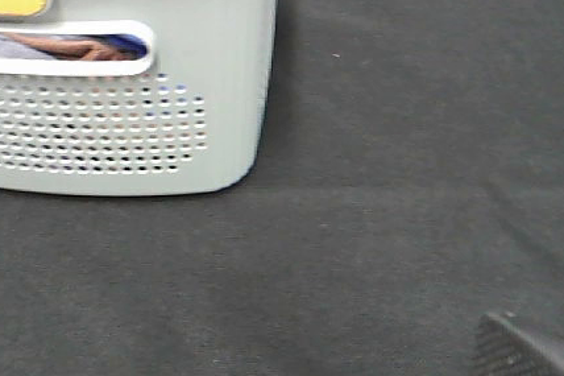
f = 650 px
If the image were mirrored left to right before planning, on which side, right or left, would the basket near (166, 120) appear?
Right.
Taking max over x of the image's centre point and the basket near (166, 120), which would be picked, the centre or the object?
The centre.
